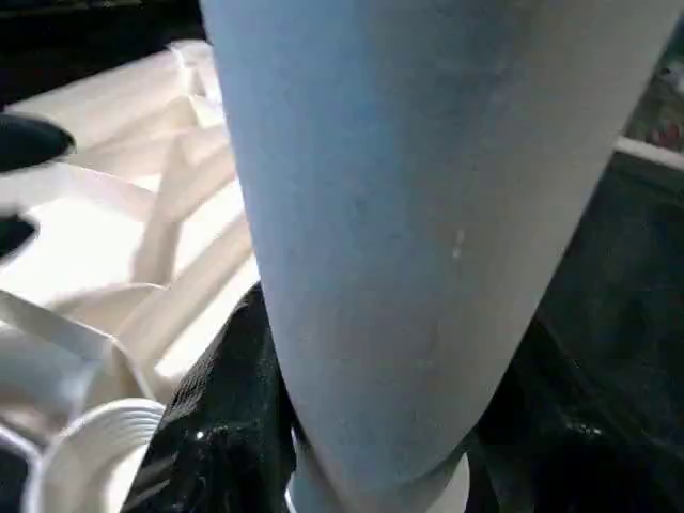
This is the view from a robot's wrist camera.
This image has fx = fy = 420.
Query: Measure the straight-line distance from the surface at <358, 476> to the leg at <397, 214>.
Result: 2.2 inches
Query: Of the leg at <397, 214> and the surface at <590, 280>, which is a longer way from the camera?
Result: the surface at <590, 280>
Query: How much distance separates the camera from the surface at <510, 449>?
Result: 2.9 inches
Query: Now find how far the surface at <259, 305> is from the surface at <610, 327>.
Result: 9.9 inches
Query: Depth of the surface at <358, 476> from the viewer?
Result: 3.1 inches
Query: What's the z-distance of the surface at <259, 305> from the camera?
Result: 3.2 inches
